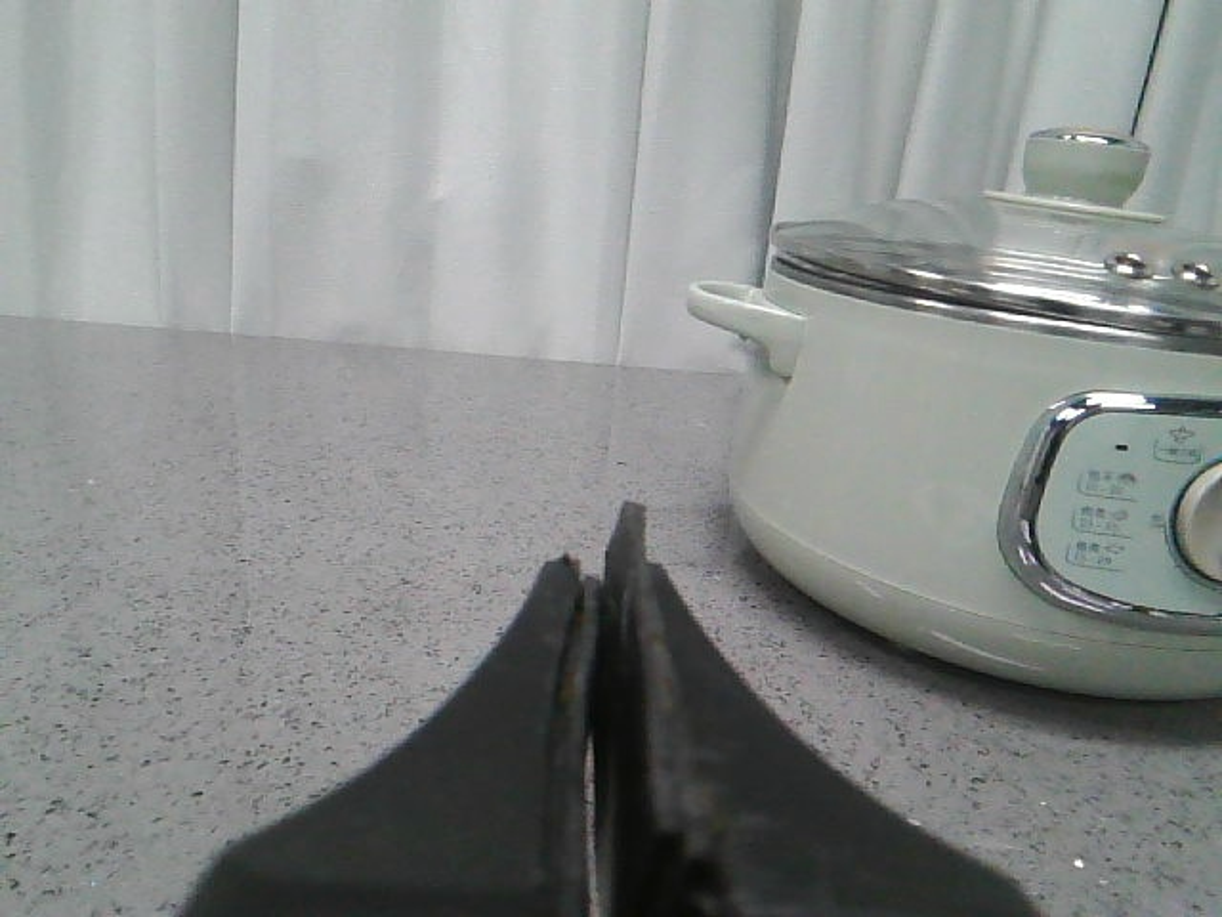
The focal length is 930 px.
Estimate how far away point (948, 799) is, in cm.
27.5
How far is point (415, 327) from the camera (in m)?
0.775
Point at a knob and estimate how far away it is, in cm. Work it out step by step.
Pixel: (1085, 167)
Edge pixels: (1079, 204), (1089, 132)
Span in the image = √((1089 - 1079)² + (204 - 132)²) = 73 px
Real span ≈ 2.7 cm
Distance from the camera = focal length × real span / span in the image = 930 × 2.7 / 73 = 34.4 cm
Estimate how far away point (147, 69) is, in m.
0.694
